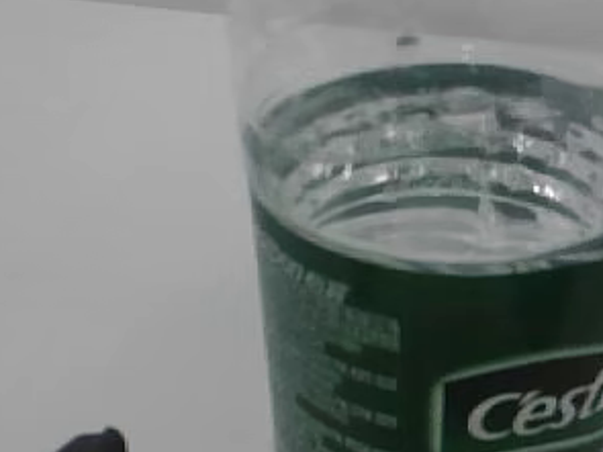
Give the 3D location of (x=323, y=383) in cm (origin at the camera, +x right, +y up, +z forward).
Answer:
(0.3, -2.2, 14.1)

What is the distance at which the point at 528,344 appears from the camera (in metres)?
0.13

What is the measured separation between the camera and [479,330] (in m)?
0.12

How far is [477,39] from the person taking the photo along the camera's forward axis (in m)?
0.39

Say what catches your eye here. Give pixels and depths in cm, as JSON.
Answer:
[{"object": "bottle", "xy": [456, 318], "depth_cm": 12.4}]

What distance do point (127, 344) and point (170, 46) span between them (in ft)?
0.56

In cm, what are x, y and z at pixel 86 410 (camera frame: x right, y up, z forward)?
(-4.6, -4.0, 22.2)

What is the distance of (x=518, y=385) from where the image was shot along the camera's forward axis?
0.13 m

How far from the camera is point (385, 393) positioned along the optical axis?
134 millimetres

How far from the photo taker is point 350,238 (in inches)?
5.04

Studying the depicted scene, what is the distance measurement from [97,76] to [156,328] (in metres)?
0.14

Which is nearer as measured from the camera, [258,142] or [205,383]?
[258,142]

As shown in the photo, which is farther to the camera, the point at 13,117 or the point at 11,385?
the point at 13,117

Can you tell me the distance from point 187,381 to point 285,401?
3.06 inches

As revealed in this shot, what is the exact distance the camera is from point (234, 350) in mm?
235

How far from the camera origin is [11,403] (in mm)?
225

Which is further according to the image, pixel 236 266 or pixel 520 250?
pixel 236 266

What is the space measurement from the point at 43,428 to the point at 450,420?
0.11m
